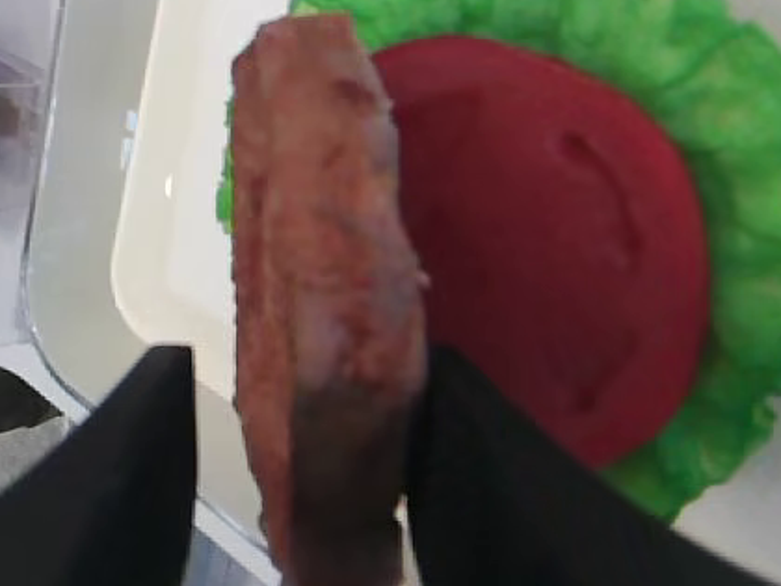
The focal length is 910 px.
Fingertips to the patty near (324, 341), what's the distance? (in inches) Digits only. 0.8
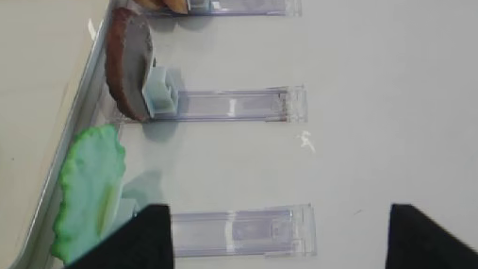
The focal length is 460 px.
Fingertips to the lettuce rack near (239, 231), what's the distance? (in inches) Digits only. 9.1
